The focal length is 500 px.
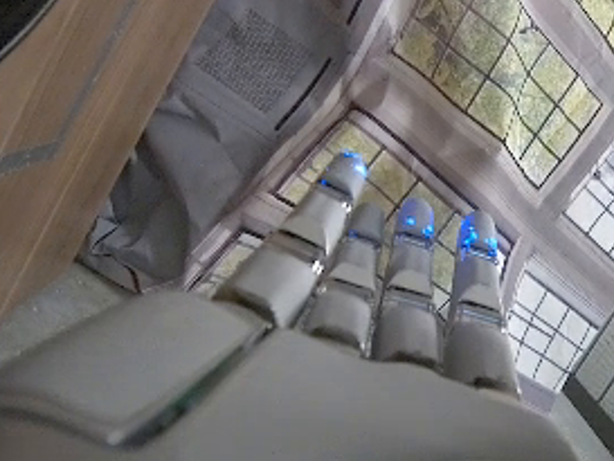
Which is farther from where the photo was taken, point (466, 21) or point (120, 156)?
point (120, 156)

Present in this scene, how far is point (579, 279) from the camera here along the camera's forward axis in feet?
2.685

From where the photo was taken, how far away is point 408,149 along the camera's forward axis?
0.750 meters

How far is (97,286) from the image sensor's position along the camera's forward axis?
2.795 feet

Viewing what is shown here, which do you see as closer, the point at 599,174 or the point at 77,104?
the point at 77,104

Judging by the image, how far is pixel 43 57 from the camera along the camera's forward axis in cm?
43.6

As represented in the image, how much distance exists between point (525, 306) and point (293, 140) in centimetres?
47.4

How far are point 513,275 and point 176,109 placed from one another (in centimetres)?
56.9

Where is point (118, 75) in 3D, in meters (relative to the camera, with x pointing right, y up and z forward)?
(-0.176, 0.143, 0.588)

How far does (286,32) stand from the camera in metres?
0.762

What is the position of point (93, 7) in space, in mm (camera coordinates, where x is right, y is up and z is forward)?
(-153, 159, 460)

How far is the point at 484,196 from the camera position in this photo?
0.701 m

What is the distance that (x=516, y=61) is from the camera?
672 millimetres

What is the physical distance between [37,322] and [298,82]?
433mm

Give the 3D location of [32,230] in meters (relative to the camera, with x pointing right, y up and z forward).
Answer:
(-0.263, -0.002, 0.621)

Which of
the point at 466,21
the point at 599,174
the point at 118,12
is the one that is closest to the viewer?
the point at 118,12

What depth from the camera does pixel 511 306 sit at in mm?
825

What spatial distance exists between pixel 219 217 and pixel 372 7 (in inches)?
13.76

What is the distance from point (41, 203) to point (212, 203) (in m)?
0.226

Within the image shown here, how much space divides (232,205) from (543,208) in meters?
0.487

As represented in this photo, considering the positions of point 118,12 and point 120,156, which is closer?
point 118,12

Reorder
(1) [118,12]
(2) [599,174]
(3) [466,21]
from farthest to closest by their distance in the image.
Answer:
1. (2) [599,174]
2. (3) [466,21]
3. (1) [118,12]

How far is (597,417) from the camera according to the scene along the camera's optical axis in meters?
1.578
